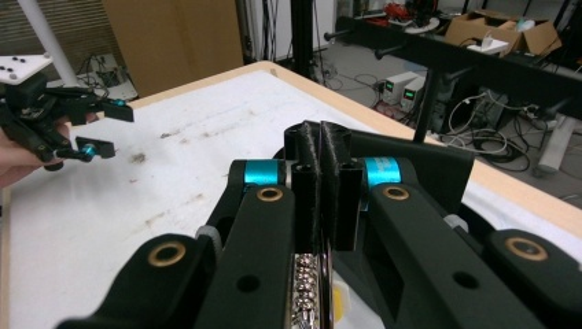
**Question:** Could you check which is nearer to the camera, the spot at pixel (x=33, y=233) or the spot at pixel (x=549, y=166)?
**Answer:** the spot at pixel (x=33, y=233)

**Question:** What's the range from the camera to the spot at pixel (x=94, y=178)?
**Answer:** ~43.4 cm

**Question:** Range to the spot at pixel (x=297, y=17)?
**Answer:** ~137.0 cm

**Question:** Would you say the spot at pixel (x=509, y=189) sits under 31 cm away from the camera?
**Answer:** no

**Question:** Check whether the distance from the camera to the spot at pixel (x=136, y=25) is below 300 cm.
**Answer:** yes

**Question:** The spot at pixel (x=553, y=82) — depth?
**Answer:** ~20.3 cm

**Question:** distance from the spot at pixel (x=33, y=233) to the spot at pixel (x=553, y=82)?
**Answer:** ~53.5 cm

